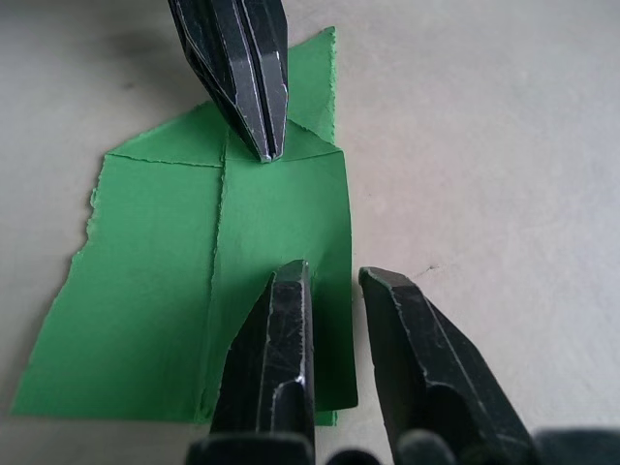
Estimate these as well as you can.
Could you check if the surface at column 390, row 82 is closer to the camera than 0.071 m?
no
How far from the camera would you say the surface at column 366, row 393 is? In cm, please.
9.1 cm
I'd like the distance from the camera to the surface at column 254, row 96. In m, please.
0.111 m
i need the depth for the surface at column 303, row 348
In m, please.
0.064 m
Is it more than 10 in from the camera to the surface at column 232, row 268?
no
